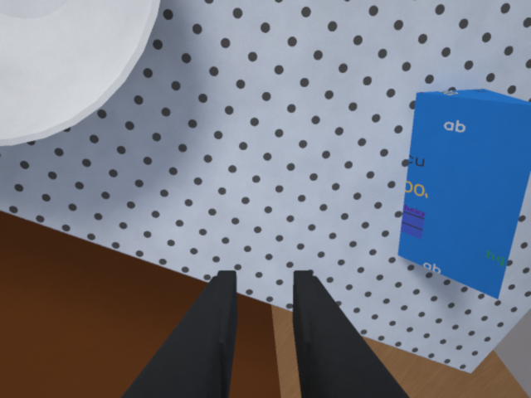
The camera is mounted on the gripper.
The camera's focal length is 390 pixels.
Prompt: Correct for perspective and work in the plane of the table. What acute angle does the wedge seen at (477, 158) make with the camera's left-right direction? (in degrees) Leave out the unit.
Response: 88

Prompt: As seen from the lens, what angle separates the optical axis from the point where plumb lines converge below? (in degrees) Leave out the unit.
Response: 25

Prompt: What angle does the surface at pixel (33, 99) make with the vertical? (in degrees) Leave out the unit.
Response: 32

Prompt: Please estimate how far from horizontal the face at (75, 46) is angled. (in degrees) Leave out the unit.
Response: 39

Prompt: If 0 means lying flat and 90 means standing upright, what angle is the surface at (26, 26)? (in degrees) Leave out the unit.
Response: 14

